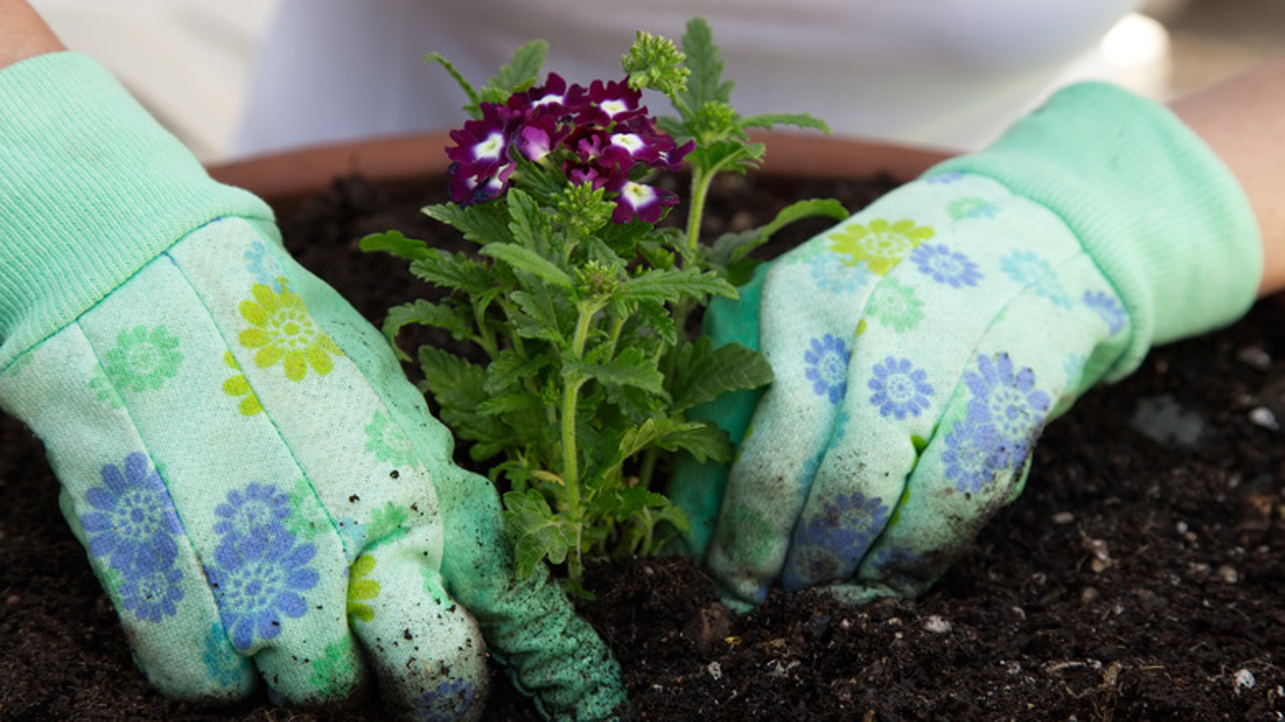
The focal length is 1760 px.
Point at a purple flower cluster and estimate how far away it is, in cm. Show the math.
Location: (569, 142)
Opposite edges: (453, 139), (691, 149)
Apparent span = √((691 - 453)² + (149 - 139)²) = 238 px
Actual span ≈ 6.4 cm
Distance from the camera = focal length × actual span / apparent span = 1760 × 6.4 / 238 = 47.3 cm
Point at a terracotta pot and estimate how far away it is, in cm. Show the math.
Location: (427, 159)
Opposite edges: (210, 172), (948, 152)
Apparent span = √((948 - 210)² + (172 - 152)²) = 738 px
Actual span ≈ 28.9 cm
Distance from the camera = focal length × actual span / apparent span = 1760 × 28.9 / 738 = 68.9 cm
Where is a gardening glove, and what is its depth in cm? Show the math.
Location: (959, 342)
Opposite edges: (707, 554), (1201, 144)
Apparent span = √((1201 - 707)² + (554 - 144)²) = 642 px
Actual span ≈ 19.9 cm
Distance from the camera = focal length × actual span / apparent span = 1760 × 19.9 / 642 = 54.6 cm
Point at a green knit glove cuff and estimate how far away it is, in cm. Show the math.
Location: (1135, 208)
Opposite edges: (1037, 112), (1244, 310)
Apparent span = √((1244 - 1037)² + (310 - 112)²) = 286 px
Actual span ≈ 9.6 cm
Distance from the camera = focal length × actual span / apparent span = 1760 × 9.6 / 286 = 59.1 cm
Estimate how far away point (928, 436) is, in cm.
52.6
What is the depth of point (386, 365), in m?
0.519
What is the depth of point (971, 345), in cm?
53.4
